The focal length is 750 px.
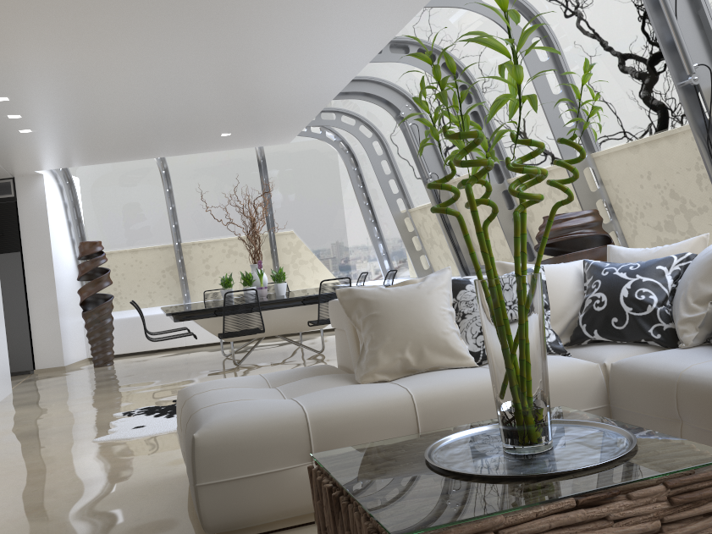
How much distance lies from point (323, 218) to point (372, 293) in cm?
882

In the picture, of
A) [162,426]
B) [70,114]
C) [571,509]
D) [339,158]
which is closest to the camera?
[571,509]

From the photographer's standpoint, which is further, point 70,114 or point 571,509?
point 70,114

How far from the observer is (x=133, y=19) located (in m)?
5.21

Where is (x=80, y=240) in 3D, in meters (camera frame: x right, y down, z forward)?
(-4.45, -0.43, 12.19)

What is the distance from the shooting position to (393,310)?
3.61 m

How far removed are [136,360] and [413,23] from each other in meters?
6.73

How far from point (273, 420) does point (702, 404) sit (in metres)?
1.65

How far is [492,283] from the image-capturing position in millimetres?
2169

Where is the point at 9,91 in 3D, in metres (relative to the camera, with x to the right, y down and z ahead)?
(-3.05, -1.54, 6.65)

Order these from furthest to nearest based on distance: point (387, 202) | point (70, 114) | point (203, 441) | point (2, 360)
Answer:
1. point (387, 202)
2. point (2, 360)
3. point (70, 114)
4. point (203, 441)

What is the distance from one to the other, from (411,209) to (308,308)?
2.74m

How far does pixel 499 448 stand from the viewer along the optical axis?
2.29 m

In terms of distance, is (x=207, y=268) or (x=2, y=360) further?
(x=207, y=268)

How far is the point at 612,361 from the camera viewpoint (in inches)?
135

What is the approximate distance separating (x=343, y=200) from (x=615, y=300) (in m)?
8.95

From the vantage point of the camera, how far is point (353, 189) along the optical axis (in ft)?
39.7

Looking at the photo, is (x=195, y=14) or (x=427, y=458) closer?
(x=427, y=458)

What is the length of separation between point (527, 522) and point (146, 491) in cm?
264

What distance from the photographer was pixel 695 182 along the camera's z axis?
5342 mm

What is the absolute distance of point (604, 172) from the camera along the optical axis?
6261 mm

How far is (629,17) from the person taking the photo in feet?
17.6

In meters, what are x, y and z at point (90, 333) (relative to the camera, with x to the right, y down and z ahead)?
(-3.81, 0.96, 10.87)
